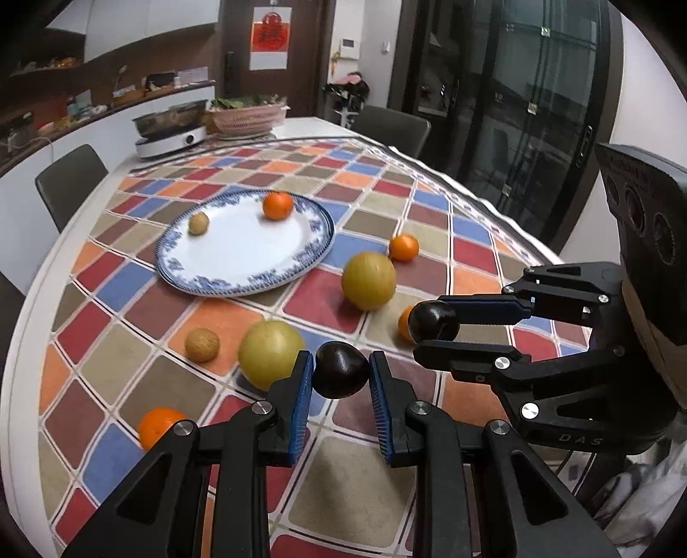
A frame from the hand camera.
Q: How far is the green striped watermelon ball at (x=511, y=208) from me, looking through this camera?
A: I'd need a view that shows the green striped watermelon ball, and this one doesn't.
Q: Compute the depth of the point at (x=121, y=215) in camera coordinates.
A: 338 mm.
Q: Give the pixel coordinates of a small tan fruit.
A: (x=199, y=223)
